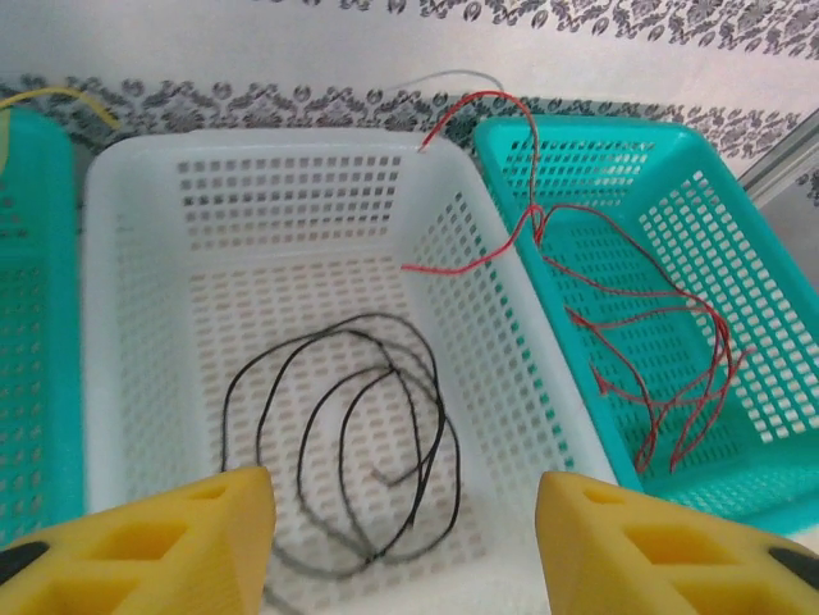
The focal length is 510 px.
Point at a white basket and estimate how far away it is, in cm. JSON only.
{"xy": [256, 144], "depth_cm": 34.7}
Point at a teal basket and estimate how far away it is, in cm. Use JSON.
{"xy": [717, 167], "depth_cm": 47.8}
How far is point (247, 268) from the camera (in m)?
0.41
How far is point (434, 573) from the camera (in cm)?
33.5
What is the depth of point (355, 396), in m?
0.38
